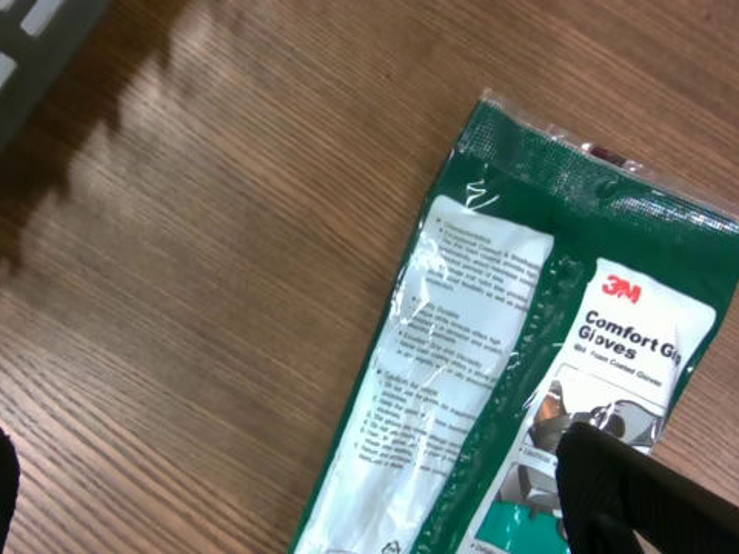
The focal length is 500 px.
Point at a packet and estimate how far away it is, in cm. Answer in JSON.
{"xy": [571, 263], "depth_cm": 20.7}
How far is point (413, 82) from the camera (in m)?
0.217
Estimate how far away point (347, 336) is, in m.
0.222
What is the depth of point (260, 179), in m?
0.218
